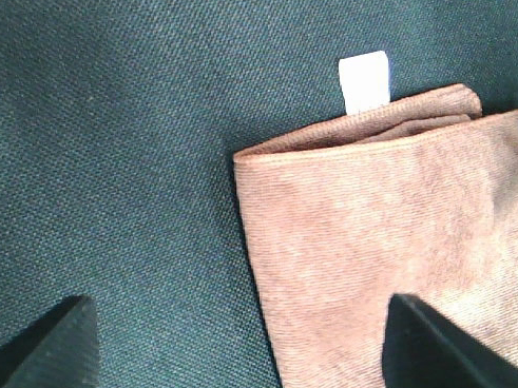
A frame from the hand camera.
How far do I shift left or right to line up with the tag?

64 mm to the right.

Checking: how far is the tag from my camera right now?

262 mm.

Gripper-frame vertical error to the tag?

33 mm up.

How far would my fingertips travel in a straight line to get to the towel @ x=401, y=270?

157 mm.

